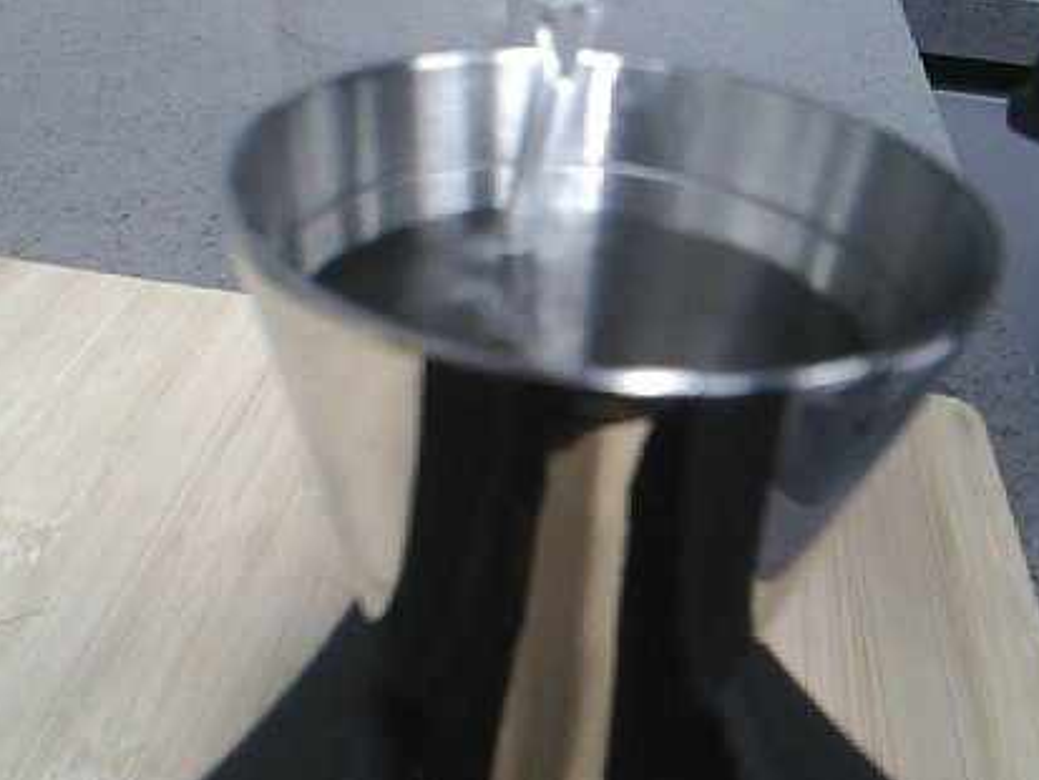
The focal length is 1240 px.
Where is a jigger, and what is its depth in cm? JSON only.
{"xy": [562, 512], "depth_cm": 6.6}
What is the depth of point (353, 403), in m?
0.067
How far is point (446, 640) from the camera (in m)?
0.077
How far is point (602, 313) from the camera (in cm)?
9.7
